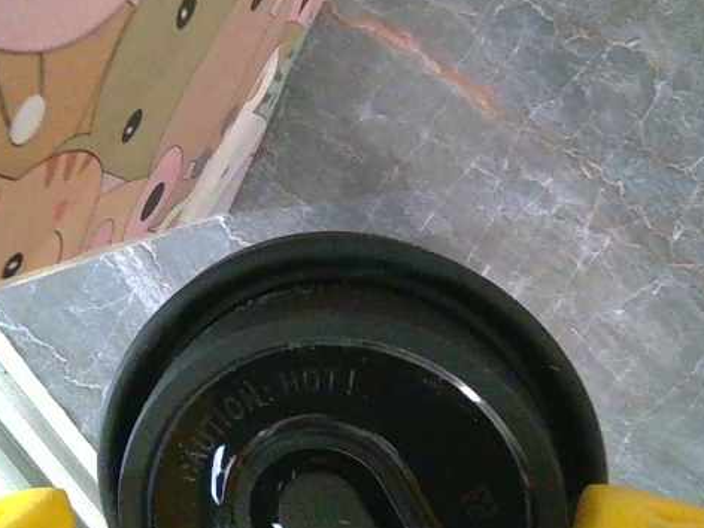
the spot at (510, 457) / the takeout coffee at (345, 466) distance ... 0.025m
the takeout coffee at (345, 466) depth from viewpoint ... 0.087m
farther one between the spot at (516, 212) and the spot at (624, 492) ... The spot at (516, 212)
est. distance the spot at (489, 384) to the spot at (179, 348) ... 0.052m
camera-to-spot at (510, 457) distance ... 0.086m
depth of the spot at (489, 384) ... 0.084m
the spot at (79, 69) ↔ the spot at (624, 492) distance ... 0.094m
